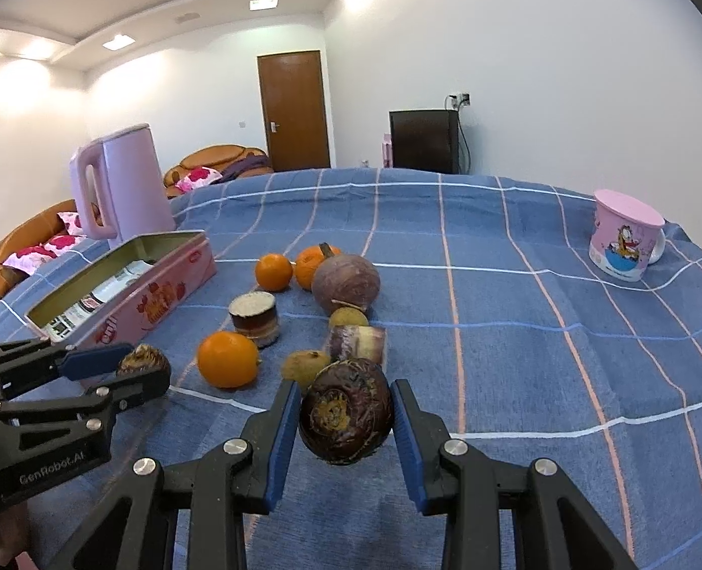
Is point (163,359) more in the foreground than point (194,121)? Yes.
which is nearer, point (251,76) or point (223,457) Point (223,457).
If you measured straight from point (282,47) to point (229,239) with a ruler, what would you get? About 175.9 in.
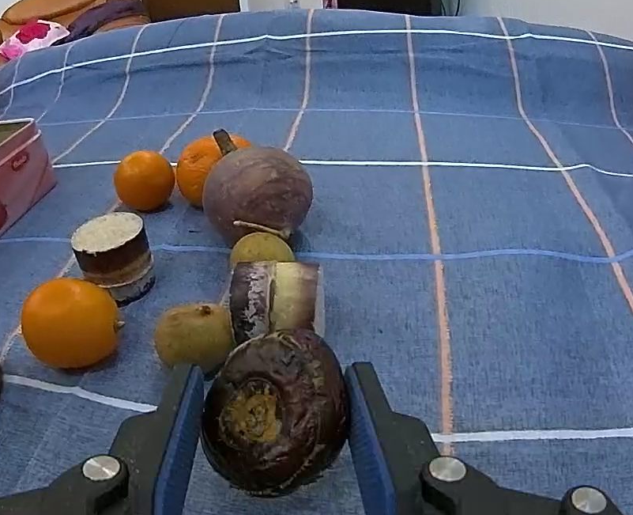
Is point (239,401) more in the foreground than point (562,343)? Yes.
which is nearer, point (64,293) or point (50,140) Point (64,293).
If you measured straight from point (50,140) to point (562,343) with a ruler, what would you get? About 15.8 in.
